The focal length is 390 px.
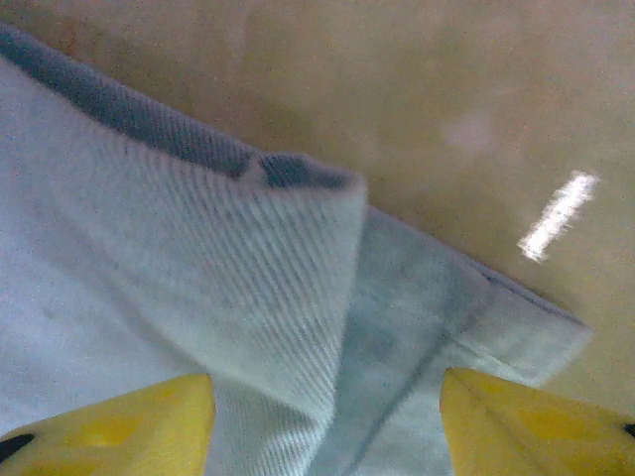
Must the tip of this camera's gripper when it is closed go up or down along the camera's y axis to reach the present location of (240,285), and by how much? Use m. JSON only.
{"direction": "up", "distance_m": 0.026}

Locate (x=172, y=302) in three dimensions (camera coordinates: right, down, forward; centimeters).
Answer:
(-3.7, 1.6, 9.7)

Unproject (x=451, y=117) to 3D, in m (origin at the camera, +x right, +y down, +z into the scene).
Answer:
(0.028, -0.026, 0.082)

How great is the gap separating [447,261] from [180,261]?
0.208 feet

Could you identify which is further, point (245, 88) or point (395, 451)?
point (395, 451)

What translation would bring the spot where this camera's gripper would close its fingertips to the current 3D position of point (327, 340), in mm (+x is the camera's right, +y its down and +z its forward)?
(0, -12, 1)

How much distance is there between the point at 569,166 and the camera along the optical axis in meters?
0.08

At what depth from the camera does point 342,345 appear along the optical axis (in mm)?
104

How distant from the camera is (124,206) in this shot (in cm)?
8.9

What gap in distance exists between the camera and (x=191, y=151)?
90 mm

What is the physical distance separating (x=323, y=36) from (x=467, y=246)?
0.06 meters

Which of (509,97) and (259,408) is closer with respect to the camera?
(509,97)

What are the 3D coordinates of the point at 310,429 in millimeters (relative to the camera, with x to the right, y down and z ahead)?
(-3, 53, 105)

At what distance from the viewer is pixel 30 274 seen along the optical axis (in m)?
0.11

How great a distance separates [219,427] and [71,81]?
0.325ft

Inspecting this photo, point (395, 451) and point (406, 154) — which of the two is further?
point (395, 451)

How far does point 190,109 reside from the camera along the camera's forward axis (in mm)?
91

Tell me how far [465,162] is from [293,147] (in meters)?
0.04

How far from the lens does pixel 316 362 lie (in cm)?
9.5

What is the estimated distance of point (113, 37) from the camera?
0.290ft

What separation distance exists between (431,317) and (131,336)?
8.3 cm

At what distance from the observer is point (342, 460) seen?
11.9 cm

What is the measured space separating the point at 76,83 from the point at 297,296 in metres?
0.07

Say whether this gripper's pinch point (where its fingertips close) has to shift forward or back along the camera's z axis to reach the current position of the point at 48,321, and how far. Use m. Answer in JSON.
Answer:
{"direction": "forward", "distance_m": 0.022}

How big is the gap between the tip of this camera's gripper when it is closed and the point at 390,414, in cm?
2.9
